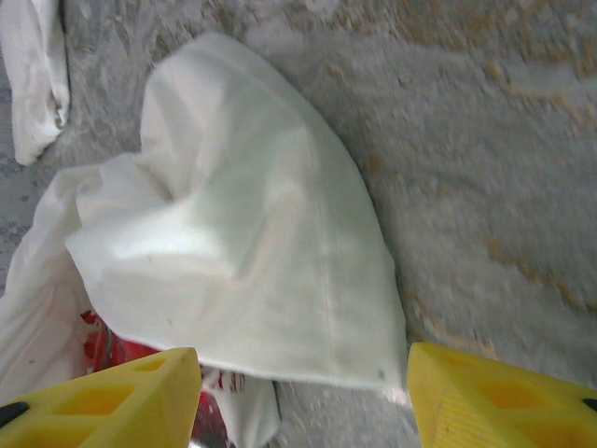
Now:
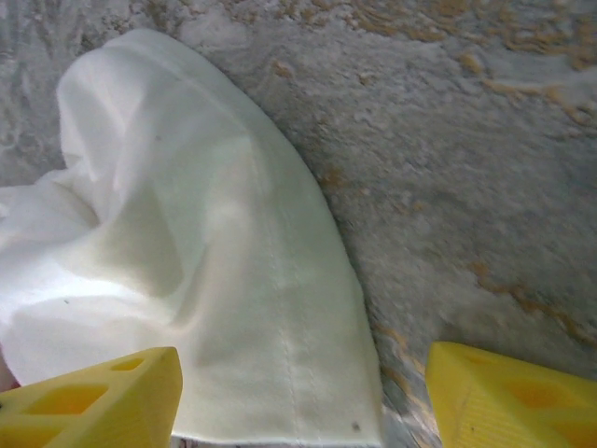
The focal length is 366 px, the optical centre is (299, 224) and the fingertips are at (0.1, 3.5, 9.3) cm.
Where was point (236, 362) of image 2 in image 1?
[285, 312]
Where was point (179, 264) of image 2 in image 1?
[243, 230]
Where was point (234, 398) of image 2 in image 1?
[282, 341]
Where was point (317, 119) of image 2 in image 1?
[362, 114]
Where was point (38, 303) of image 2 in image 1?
[125, 260]
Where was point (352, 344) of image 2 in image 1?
[381, 303]
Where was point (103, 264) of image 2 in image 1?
[181, 229]
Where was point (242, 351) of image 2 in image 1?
[290, 303]
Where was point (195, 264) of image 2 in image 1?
[256, 230]
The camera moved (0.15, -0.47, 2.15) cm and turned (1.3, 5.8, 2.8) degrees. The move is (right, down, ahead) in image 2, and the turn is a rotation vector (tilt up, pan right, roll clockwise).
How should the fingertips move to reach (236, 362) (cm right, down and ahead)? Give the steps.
In image 1: (285, 312)
Lens distortion: small
Corrected for the turn = (285, 312) rotated by (-1.3, -5.8, -2.8) degrees = (252, 323)
Shift in y = 323 - 362 = -39 px
Pixels from centre = 323 - 224 = 99 px
Depth = (focal length * move down - pixels from centre * move ahead) / shift = (366 * (-0.47) - 99 * 2.15) / (-39) = (-172.02 - 212.85) / (-39) = -384.87 / (-39) = 9.9 cm
Right of the camera = (x - centre x) * depth / focal length = (236 - 299) * 9.9 / 366 = -1.7 cm
Down from the camera = (y - centre y) * depth / focal length = (362 - 224) * 9.9 / 366 = 3.7 cm
From the fingertips = (right, down, depth) - fingertips = (-1.7, 3.7, 9.9) - (0.1, 3.5, 9.3) = (-1.8, 0.2, 0.6) cm
Between the fingers? yes
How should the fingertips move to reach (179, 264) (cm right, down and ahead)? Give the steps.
In image 1: (243, 230)
Lens distortion: small
Corrected for the turn = (243, 230) rotated by (-1.3, -5.8, -2.8) degrees = (205, 242)
Shift in x = 205 - 179 = 26 px
Pixels from centre = 205 - 299 = -94 px
Depth = (focal length * move right - pixels from centre * move ahead) / shift = (366 * 0.15 - (-94) * 2.15) / 26 = (54.9 - (-202.1)) / 26 = 257 / 26 = 9.9 cm
Right of the camera = (x - centre x) * depth / focal length = (179 - 299) * 9.9 / 366 = -3.2 cm
Down from the camera = (y - centre y) * depth / focal length = (264 - 224) * 9.9 / 366 = 1.1 cm
From the fingertips = (right, down, depth) - fingertips = (-3.2, 1.1, 9.9) - (0.1, 3.5, 9.3) = (-3.3, -2.4, 0.6) cm
Between the fingers? no
